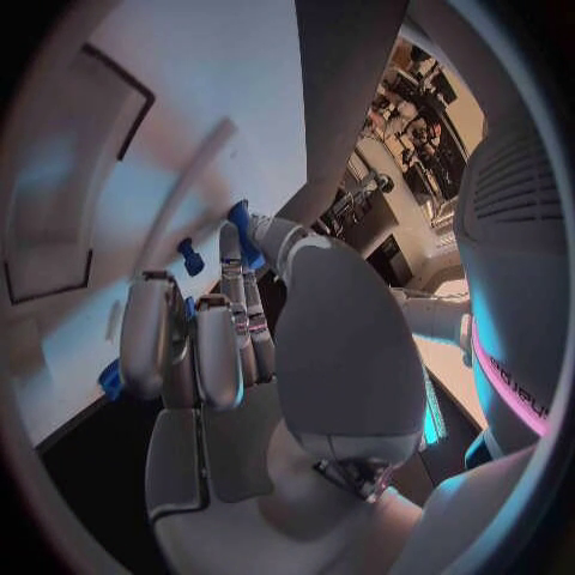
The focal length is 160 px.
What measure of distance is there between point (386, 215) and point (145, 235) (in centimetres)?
156.9

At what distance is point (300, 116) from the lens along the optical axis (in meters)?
0.099

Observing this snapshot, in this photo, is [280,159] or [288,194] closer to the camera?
[280,159]

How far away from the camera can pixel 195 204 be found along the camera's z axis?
88mm

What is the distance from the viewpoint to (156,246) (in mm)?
84

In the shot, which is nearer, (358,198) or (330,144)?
(330,144)

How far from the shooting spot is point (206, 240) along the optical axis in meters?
0.129

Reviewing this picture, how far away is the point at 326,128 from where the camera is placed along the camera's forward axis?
139 millimetres

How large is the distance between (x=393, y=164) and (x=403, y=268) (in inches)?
63.52

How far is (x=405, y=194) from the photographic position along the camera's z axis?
2.346 metres

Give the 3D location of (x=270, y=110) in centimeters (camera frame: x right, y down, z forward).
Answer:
(-0.8, -8.6, 7.7)

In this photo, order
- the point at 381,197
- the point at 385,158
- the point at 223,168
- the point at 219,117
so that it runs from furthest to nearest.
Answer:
the point at 385,158 > the point at 381,197 > the point at 223,168 > the point at 219,117

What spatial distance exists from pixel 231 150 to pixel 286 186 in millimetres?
110

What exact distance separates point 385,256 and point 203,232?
3.249m

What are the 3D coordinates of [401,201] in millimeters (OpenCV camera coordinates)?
(2210, -1269, 2397)

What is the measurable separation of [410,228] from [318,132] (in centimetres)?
338.2

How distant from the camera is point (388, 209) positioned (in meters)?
1.166

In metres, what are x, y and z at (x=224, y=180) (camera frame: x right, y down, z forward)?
(-0.039, -0.057, 0.095)

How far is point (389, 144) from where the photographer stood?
2.172 meters

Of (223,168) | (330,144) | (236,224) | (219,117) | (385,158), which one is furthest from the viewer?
(385,158)

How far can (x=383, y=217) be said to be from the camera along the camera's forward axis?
3.982 feet

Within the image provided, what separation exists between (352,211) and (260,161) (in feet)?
4.686

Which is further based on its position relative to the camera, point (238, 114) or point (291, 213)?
point (291, 213)
